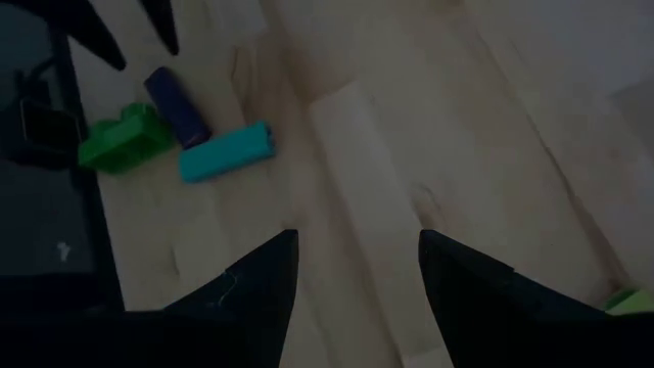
Operator: Tell me the distance from the camera to the purple brick.
Robot: About 0.269 metres
Operator: width of the purple brick?
Robot: About 0.027 metres
